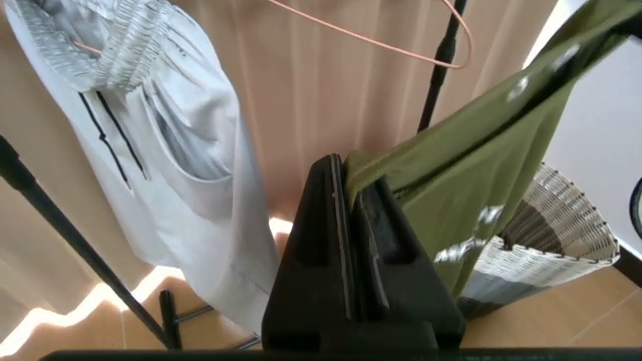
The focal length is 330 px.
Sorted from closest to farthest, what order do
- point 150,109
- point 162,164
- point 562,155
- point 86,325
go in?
point 150,109 < point 162,164 < point 86,325 < point 562,155

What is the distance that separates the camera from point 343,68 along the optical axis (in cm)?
87.0

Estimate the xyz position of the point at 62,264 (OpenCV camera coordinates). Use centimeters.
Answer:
(-69.6, 23.5, 89.4)

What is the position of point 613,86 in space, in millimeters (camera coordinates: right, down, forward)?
(966, -300, 1060)

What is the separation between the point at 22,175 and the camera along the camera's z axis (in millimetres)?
428

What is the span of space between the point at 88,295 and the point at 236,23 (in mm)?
959

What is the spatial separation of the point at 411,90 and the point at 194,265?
82.6cm

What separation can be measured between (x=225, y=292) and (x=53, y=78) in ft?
1.298

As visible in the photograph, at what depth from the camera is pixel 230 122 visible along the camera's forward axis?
0.343m

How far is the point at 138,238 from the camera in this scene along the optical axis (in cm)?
80.2

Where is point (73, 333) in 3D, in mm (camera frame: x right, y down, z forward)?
(-742, 473, 995)

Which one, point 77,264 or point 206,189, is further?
point 77,264

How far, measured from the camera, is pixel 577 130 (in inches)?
47.27

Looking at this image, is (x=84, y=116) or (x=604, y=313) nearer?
(x=84, y=116)

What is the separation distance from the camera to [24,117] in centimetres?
59.7

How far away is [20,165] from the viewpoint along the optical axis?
1.391 ft

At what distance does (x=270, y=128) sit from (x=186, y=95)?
0.570m

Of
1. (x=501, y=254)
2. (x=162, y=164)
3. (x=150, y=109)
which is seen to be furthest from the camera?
(x=501, y=254)

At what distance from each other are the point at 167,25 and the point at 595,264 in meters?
0.920

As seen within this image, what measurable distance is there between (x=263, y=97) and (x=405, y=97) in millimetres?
496

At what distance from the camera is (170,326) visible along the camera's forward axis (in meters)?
1.000

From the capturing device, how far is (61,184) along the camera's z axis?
71.1 centimetres

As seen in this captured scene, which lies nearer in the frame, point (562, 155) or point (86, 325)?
point (86, 325)
